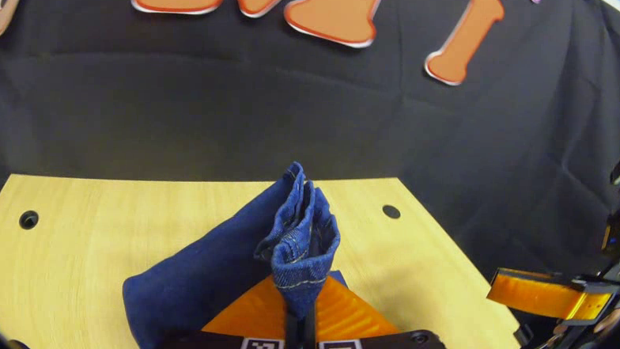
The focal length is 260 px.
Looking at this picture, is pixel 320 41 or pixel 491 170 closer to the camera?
pixel 320 41

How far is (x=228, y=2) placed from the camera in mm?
267

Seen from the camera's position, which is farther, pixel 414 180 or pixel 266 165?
pixel 414 180

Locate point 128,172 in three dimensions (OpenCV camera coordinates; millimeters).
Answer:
(-395, -1, 450)

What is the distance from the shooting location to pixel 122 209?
40.8cm

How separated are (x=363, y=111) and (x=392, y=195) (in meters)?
0.361

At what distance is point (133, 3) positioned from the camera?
8.03 inches

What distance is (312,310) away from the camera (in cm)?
9.5

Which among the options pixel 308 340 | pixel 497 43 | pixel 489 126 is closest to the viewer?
pixel 308 340

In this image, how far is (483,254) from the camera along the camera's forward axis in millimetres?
805

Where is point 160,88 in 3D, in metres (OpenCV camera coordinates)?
(-0.245, -0.158, 0.339)

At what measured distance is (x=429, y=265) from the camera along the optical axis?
551 millimetres

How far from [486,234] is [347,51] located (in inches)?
34.37

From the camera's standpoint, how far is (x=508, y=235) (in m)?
0.717

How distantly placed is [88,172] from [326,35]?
583mm

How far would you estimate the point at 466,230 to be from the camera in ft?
2.633

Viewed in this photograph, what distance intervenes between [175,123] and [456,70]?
64.0 centimetres

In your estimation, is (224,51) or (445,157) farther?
(445,157)

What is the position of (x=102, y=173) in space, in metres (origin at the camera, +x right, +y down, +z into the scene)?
(-0.457, 0.005, 0.421)

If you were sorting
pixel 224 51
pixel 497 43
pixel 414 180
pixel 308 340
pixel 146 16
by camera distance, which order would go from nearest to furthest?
pixel 308 340 → pixel 146 16 → pixel 224 51 → pixel 497 43 → pixel 414 180

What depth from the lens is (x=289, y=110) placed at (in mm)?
469

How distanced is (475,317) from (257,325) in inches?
25.12

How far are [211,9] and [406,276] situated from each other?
2.237 ft
